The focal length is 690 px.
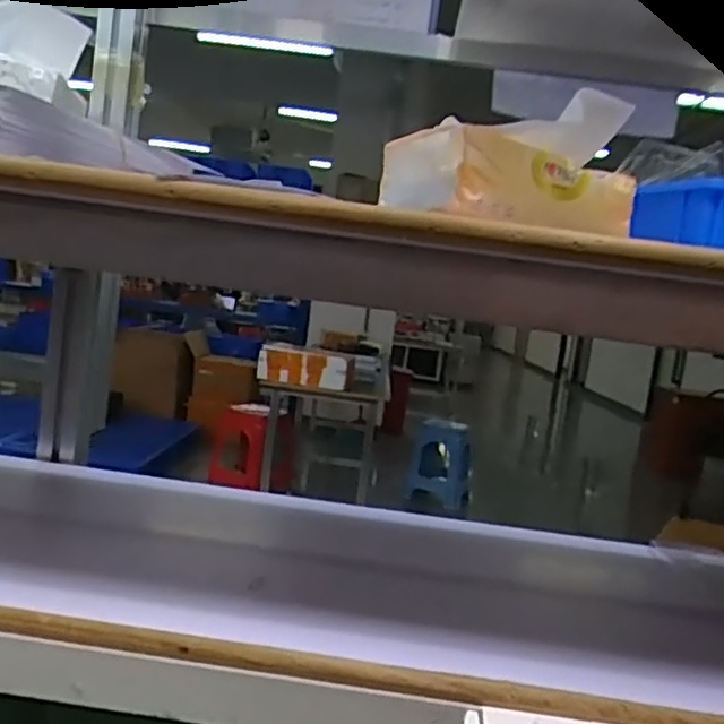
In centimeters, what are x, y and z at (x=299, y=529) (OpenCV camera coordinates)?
(-6.5, 17.4, 71.6)

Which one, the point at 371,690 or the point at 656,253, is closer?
the point at 656,253

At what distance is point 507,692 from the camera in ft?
1.38

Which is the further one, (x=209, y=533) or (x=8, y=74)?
(x=209, y=533)

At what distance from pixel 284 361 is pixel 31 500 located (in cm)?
221.3

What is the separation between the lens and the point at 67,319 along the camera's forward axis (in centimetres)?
71.0

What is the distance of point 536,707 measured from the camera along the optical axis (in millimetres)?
422

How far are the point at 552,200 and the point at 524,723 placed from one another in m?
0.30

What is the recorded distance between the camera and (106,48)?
71.5 cm

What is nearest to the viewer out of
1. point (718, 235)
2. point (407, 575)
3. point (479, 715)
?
point (479, 715)

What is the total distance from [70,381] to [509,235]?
0.54 meters

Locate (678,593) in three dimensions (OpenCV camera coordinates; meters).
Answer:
(0.279, 0.204, 0.611)

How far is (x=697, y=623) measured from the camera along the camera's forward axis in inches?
22.14

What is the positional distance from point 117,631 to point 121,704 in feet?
0.16

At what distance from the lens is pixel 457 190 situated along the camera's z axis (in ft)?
1.23

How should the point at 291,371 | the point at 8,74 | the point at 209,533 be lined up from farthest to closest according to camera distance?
the point at 291,371, the point at 209,533, the point at 8,74

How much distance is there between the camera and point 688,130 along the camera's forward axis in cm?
79.4

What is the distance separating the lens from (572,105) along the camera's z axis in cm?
40.9

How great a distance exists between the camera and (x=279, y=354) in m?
2.88

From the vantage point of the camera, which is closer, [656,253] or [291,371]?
[656,253]

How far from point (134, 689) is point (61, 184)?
30.8 centimetres

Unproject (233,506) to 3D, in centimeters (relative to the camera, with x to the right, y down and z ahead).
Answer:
(-13.4, 15.1, 72.2)

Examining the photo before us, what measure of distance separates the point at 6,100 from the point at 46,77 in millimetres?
291
